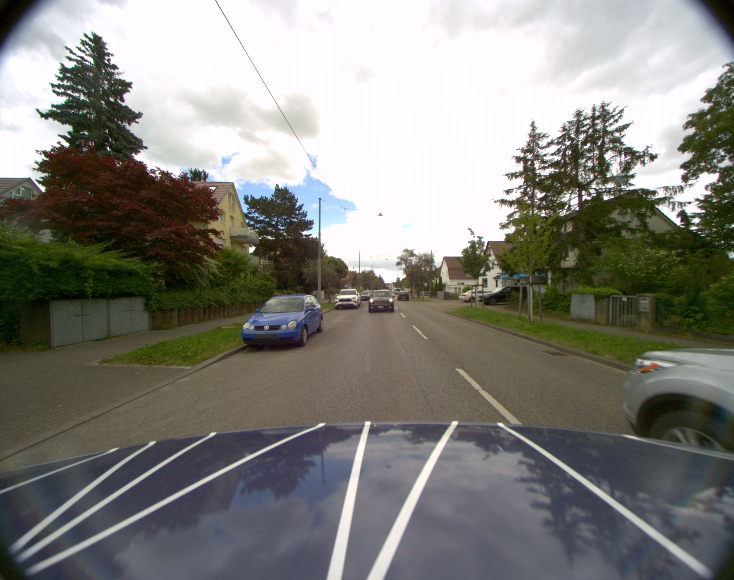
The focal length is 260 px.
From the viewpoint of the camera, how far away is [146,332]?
9.17m

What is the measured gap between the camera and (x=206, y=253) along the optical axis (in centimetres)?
1136

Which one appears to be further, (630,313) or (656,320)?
(630,313)

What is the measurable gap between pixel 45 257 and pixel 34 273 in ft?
2.08

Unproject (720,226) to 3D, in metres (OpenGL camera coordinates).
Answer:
(21.46, 4.01, -15.70)

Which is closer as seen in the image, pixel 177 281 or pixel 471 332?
pixel 471 332

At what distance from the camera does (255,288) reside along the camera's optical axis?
17.4 m

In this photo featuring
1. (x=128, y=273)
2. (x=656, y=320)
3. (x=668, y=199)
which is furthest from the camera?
(x=668, y=199)

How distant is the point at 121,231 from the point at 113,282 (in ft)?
9.38

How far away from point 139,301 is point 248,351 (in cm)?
511

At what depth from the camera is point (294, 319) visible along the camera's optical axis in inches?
286

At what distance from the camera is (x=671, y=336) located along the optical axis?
8.00 meters

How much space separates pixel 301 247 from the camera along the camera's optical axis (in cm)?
3592

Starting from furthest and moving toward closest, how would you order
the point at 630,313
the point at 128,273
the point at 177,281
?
the point at 177,281 → the point at 630,313 → the point at 128,273

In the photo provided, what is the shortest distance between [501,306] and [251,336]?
21336mm

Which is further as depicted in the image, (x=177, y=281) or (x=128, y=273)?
(x=177, y=281)

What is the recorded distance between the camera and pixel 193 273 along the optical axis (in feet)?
45.8

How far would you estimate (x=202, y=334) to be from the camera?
31.8 feet

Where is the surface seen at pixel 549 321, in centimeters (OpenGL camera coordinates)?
(901, -142, -1284)

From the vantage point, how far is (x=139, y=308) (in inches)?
350

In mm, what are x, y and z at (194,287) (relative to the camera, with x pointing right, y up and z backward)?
(-9641, 290, -14310)

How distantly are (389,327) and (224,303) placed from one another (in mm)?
8699

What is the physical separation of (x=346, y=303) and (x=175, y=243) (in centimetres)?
1285
